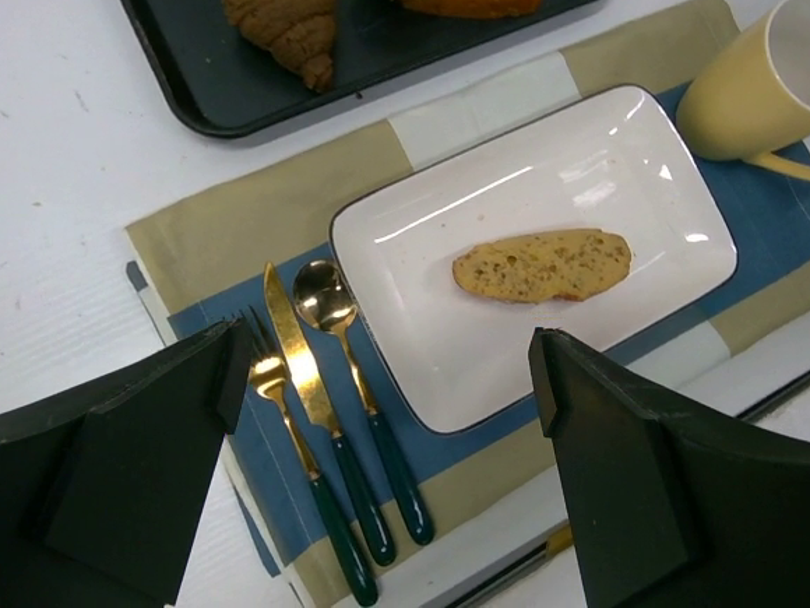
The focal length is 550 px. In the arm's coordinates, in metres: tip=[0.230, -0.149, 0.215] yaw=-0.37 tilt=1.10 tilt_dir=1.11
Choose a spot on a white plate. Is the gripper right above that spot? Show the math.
White plate: at (619, 168)
Where the gripper would land: (349, 370)
Gap right in the picture ≈ 0.182 m
Gap up in the picture ≈ 0.139 m
Picture right, in the arm's axes = (cos(yaw), sin(yaw)) = (cos(-0.37), sin(-0.37)) = (0.932, -0.362)
Picture up, in the arm's axes = (-sin(yaw), cos(yaw)) = (0.362, 0.932)
Move = gap right × picture right + gap up × picture up = 0.182 × (0.932, -0.362) + 0.139 × (0.362, 0.932) = (0.220, 0.064) m
Goal = tip + move = (0.230, -0.149) + (0.220, 0.064) = (0.450, -0.085) m
Length of the move = √(0.220² + 0.064²) = 0.229 m
Lined up (within 0.02 m)? 0.229 ≥ 0.02, so no
